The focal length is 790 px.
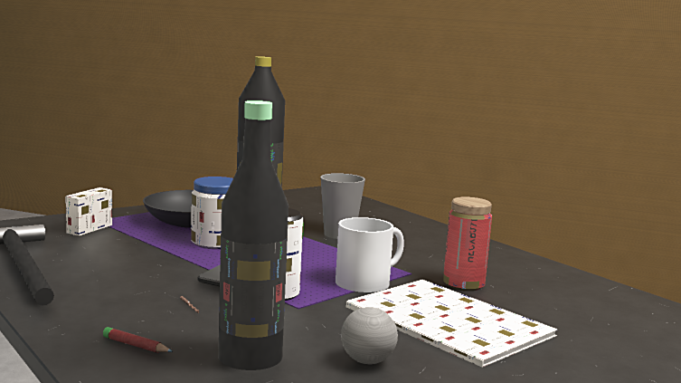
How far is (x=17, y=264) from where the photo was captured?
1157 mm

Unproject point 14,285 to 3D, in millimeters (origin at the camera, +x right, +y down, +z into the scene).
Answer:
(-464, 134, 1114)

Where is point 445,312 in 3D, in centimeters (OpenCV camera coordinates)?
(14.4, 16.6, 108.5)

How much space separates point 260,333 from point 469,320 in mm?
317

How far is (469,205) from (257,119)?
1.425 feet

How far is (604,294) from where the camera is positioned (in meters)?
1.23

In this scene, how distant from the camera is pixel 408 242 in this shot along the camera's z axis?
144.7cm

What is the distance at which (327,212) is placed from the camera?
1.44 m

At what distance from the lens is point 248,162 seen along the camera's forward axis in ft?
2.85

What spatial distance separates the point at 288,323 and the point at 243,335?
15.6cm

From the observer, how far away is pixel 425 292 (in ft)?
3.80

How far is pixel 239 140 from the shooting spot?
148.8 cm

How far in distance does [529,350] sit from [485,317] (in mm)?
93

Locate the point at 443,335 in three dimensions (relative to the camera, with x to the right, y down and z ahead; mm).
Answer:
(131, 183, 1007)

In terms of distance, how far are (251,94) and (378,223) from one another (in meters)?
0.40

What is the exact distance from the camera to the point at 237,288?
34.58 inches

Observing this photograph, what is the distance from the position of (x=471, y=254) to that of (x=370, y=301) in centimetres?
18.2

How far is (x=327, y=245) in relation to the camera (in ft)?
4.56

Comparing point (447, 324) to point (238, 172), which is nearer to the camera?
point (238, 172)
